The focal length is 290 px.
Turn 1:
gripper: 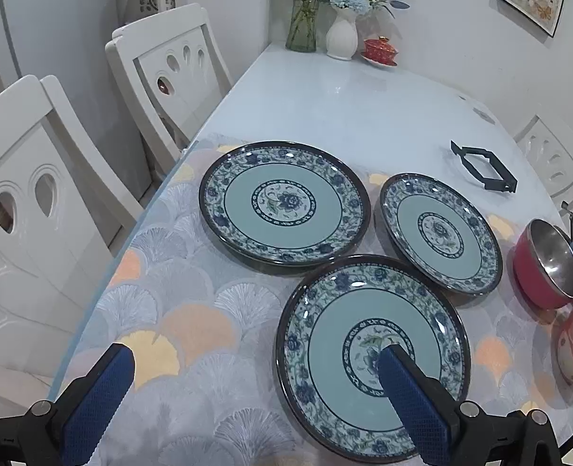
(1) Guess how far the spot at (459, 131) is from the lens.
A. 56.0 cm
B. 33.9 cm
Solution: A.
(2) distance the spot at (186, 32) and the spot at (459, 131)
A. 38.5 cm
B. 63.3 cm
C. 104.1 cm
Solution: B.
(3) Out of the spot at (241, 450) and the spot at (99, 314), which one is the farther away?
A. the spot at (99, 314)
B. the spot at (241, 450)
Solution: A.
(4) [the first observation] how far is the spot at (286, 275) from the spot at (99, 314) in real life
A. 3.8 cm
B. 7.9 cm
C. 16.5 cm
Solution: C.
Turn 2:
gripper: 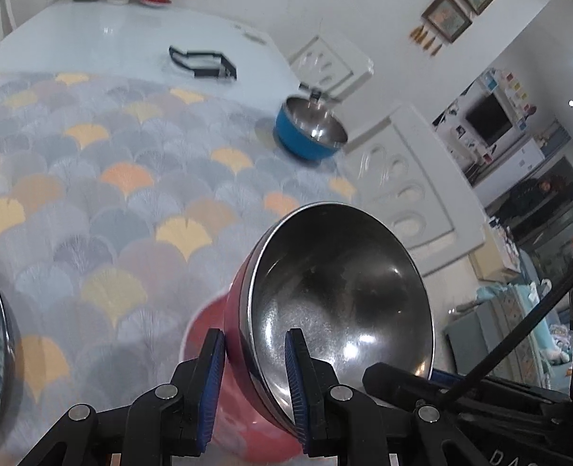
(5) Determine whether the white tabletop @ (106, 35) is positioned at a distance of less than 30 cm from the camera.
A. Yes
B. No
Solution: B.
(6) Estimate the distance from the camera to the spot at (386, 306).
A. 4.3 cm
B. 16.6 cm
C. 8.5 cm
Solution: B.
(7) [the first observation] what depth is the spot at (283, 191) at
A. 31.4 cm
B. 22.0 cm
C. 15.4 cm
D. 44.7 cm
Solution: A.
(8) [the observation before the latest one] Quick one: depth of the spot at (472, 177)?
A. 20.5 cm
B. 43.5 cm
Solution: B.
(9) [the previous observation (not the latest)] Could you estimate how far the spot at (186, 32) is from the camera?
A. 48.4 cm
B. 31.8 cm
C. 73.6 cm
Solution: A.
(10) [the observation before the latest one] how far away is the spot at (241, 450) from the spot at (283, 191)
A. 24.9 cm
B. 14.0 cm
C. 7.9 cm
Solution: A.
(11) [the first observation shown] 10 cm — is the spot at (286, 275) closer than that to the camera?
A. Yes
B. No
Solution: B.
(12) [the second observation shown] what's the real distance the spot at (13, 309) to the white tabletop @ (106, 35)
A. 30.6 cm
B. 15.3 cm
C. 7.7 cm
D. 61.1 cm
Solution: D.
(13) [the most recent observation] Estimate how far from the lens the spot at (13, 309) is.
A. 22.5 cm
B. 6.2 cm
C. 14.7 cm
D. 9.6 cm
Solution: C.
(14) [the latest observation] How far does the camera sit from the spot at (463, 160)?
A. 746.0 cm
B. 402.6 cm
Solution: B.
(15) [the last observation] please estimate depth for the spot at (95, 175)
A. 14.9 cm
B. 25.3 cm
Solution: B.
